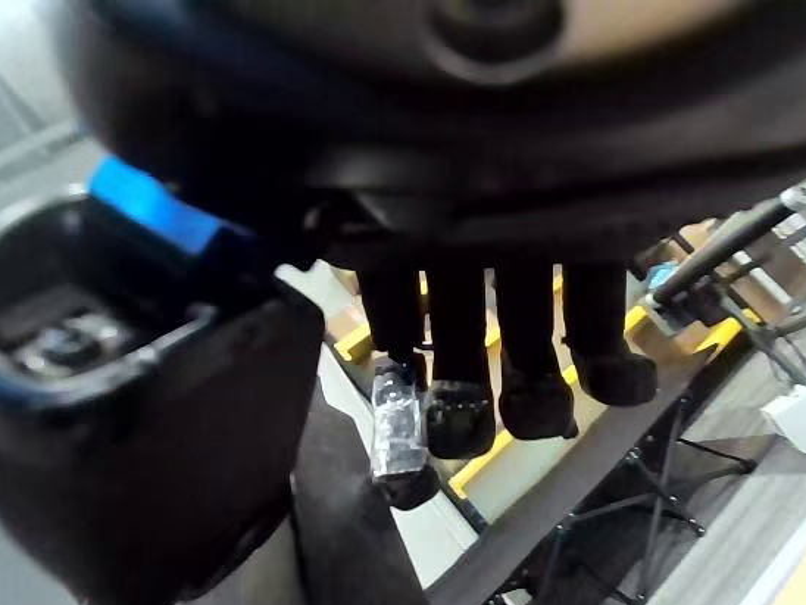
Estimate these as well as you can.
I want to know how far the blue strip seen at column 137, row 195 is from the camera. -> 5.2 centimeters.
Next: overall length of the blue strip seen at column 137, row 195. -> 1.6 centimeters.
